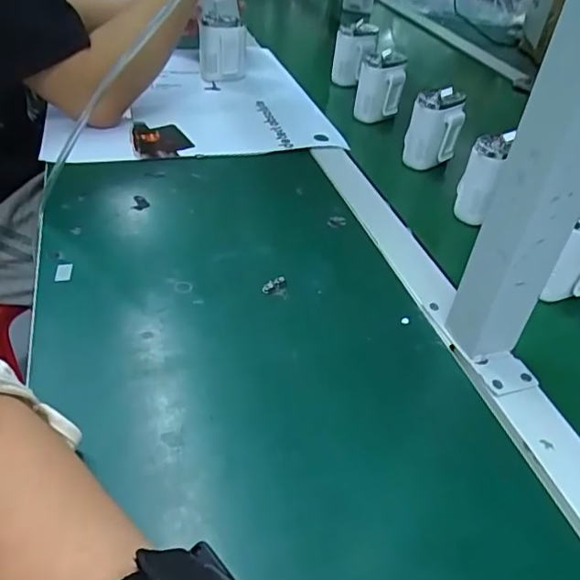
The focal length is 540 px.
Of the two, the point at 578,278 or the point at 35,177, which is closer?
the point at 578,278

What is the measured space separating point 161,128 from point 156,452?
456 millimetres

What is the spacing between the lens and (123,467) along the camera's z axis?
311mm

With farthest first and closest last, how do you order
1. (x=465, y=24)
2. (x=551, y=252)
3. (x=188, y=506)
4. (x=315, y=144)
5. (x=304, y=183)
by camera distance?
1. (x=465, y=24)
2. (x=315, y=144)
3. (x=304, y=183)
4. (x=551, y=252)
5. (x=188, y=506)

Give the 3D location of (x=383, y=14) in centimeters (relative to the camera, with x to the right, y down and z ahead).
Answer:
(24.3, -71.5, 139.4)

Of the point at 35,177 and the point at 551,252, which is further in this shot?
the point at 35,177

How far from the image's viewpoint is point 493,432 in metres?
0.35

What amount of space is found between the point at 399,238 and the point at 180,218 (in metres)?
0.27

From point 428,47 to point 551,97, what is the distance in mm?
1188

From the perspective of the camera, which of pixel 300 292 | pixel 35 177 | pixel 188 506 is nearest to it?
pixel 188 506

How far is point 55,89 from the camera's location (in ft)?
1.86

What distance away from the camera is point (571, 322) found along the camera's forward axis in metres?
0.47

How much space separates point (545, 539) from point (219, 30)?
680 millimetres

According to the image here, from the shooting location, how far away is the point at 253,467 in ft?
1.07

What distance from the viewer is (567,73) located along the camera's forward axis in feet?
0.90

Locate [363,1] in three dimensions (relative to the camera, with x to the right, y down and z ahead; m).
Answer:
(0.158, -0.621, 1.156)

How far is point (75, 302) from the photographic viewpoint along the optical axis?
42.7 cm

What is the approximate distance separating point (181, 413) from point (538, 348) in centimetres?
29.8

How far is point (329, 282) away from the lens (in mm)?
455

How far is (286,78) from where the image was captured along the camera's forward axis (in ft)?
2.79

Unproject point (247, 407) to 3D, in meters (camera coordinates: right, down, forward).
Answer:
(-0.028, 0.077, 0.353)

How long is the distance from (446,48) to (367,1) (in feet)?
0.94
